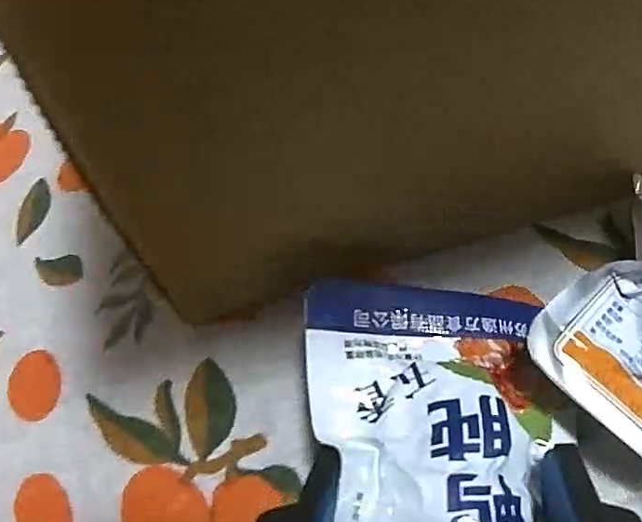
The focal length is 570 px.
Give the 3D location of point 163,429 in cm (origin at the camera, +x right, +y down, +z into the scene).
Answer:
(-4.2, 4.2, 14.0)

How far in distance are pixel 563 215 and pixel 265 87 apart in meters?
0.106

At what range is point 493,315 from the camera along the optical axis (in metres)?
0.132

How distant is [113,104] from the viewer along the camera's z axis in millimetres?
84

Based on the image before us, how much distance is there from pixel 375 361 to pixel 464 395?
0.068 ft

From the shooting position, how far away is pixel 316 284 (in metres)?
0.133

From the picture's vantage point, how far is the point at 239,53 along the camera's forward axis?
0.082 meters

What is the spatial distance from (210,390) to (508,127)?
9.6 cm

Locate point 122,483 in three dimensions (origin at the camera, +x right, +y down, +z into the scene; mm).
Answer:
(-54, 55, 134)

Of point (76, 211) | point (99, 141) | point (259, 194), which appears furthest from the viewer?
point (76, 211)

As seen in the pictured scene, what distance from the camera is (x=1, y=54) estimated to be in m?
0.246

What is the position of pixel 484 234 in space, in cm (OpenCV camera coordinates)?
(4.5, -0.8, 15.6)

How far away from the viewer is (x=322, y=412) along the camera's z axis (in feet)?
0.385

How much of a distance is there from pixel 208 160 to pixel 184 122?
0.036 ft

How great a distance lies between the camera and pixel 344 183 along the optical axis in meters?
0.118

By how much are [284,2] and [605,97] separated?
7.6 centimetres

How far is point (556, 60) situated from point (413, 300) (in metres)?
0.063

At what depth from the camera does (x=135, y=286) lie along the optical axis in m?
0.164

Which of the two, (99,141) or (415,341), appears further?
(415,341)

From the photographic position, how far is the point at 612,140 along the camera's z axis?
5.02 inches

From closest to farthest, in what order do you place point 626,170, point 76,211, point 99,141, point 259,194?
point 99,141
point 259,194
point 626,170
point 76,211

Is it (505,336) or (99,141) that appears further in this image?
(505,336)

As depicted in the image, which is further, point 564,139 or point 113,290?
point 113,290
